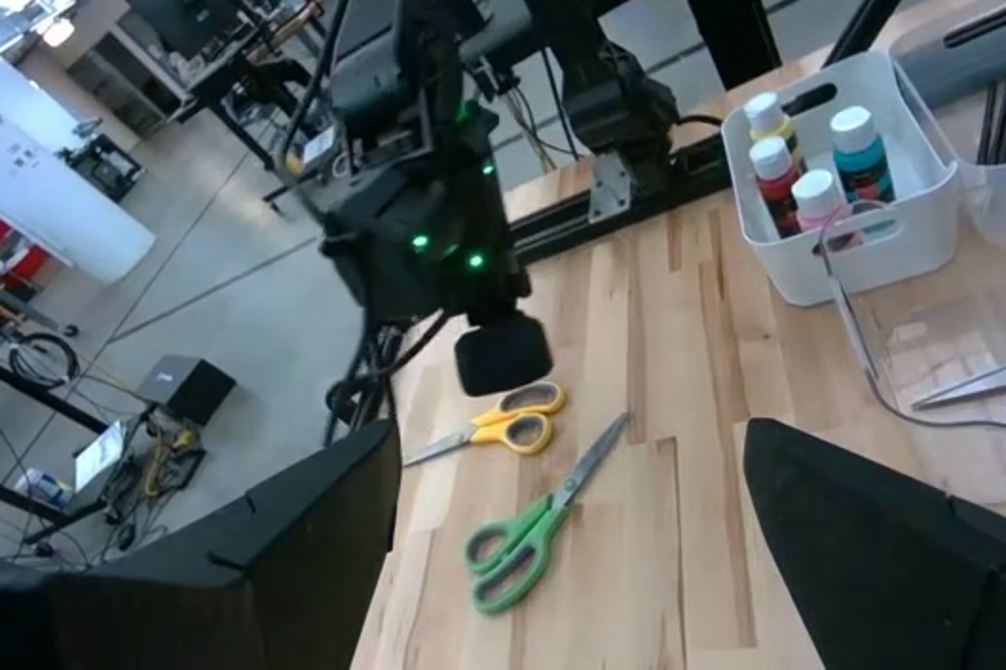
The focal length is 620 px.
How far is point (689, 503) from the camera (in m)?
0.434
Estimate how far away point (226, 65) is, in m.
3.626
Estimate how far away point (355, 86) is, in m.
0.359
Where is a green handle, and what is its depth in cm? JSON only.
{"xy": [503, 585], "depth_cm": 47.5}
